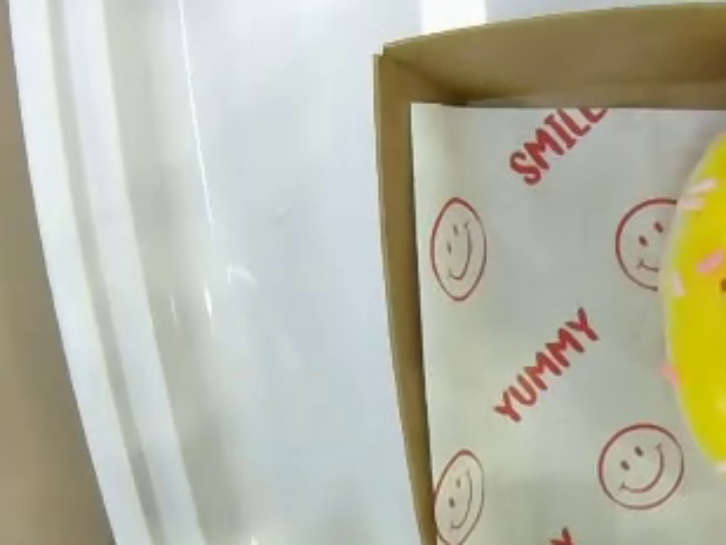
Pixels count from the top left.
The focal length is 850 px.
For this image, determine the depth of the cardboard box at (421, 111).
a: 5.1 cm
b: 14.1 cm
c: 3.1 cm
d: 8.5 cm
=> b
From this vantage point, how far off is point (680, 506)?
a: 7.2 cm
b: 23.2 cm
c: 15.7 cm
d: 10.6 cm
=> c
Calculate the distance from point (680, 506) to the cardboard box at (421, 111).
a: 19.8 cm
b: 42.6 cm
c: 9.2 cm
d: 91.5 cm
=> c
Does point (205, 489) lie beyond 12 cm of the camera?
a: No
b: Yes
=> b
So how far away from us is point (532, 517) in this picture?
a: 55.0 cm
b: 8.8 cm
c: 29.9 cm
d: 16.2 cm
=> d
